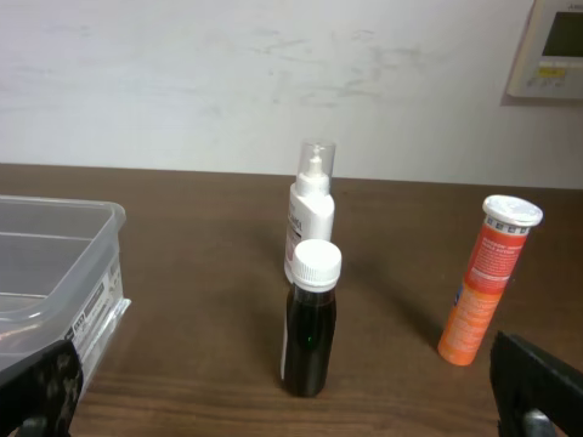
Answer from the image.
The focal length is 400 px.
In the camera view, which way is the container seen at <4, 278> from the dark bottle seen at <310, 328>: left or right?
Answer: left
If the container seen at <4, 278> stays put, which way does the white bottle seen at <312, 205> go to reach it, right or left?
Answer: left
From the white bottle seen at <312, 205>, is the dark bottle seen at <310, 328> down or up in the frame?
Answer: down
